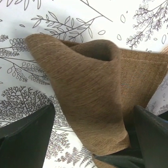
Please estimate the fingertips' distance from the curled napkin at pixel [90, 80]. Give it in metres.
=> Estimated at 0.050m.
